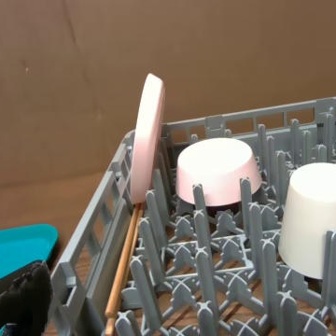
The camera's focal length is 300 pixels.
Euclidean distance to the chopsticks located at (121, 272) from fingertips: 239 millimetres.
